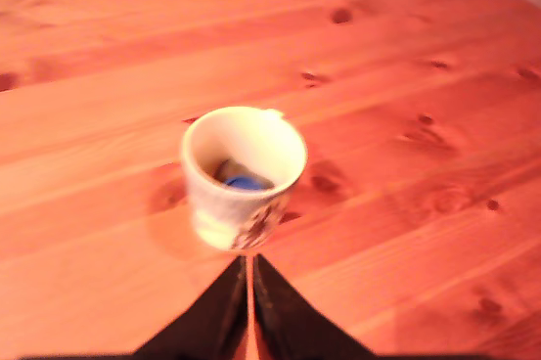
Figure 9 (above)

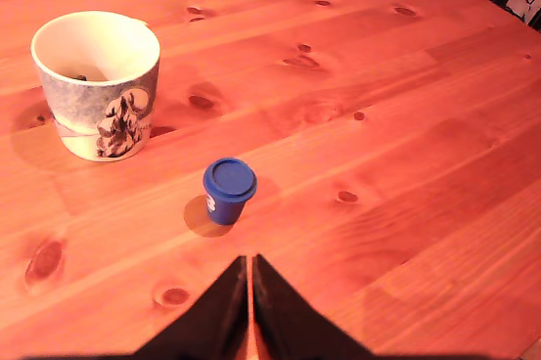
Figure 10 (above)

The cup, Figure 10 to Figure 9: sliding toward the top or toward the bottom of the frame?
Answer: toward the bottom
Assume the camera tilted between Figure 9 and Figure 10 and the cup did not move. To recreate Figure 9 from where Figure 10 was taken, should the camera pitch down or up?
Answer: up
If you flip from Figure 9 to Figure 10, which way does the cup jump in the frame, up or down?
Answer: up
